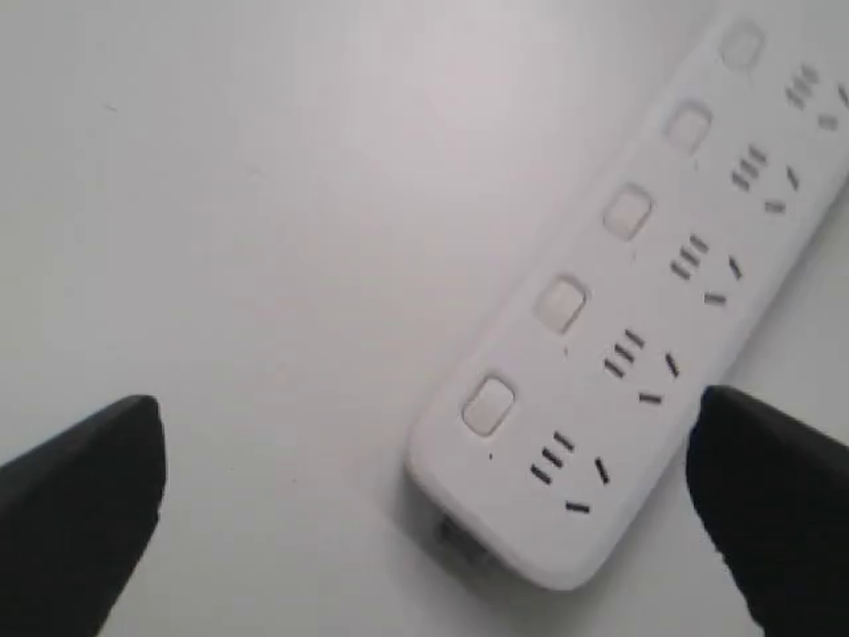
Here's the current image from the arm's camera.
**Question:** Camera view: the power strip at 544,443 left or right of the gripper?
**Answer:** Right.

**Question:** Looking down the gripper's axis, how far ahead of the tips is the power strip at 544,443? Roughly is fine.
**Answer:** 8 centimetres.

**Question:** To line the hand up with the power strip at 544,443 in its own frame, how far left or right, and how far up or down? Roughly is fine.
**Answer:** Right 4 centimetres; down 5 centimetres.

